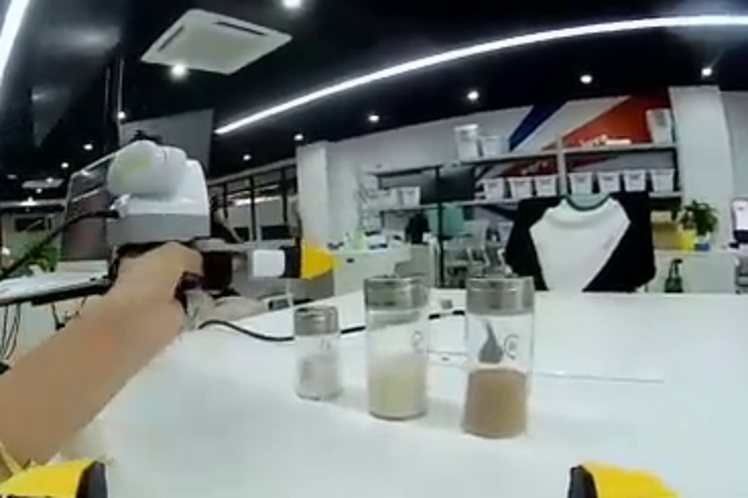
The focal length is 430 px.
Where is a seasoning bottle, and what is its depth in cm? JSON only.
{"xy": [393, 299], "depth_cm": 34.5}
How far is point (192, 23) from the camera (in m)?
2.558
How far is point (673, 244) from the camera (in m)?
2.155
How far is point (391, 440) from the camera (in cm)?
31.9
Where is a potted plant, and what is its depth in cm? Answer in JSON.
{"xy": [700, 218], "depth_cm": 213.8}
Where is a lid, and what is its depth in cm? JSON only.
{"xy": [501, 293], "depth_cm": 29.2}
